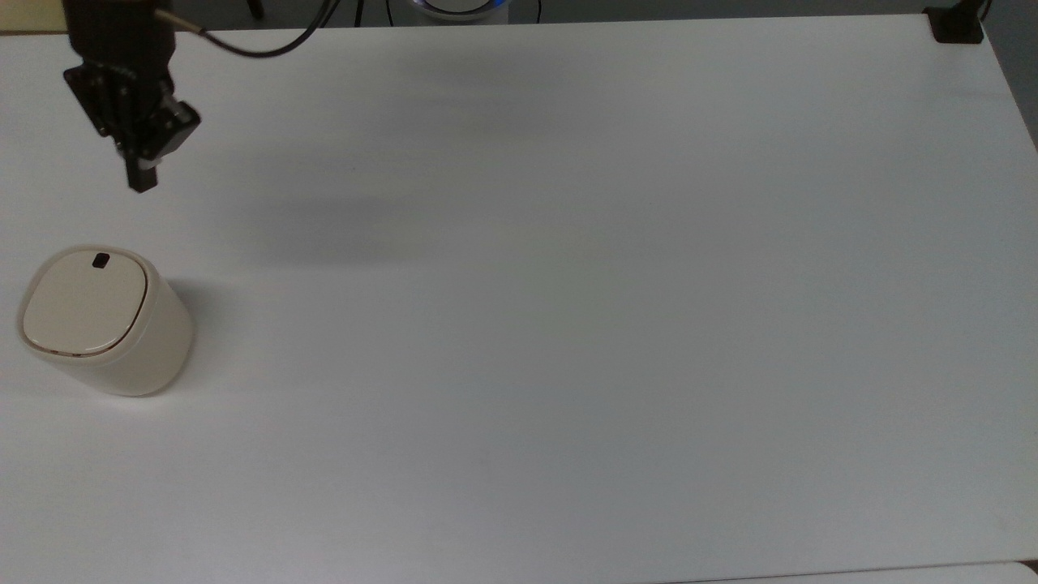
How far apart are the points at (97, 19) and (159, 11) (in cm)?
4.2
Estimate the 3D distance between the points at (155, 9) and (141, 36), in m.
0.023
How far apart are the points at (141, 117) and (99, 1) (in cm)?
9.3
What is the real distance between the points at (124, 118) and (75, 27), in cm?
7.8
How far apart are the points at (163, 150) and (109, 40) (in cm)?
10.3
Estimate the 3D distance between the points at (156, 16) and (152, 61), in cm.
3.3
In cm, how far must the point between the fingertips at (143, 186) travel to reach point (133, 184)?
1.4
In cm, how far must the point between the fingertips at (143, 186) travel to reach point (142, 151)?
4.7
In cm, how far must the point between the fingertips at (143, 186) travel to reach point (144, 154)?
5.3
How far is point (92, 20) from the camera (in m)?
0.517
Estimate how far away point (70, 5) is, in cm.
51.5
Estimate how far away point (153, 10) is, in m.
0.537
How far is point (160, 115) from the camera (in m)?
0.605
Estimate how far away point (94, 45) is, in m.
0.527
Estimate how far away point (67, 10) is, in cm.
52.0
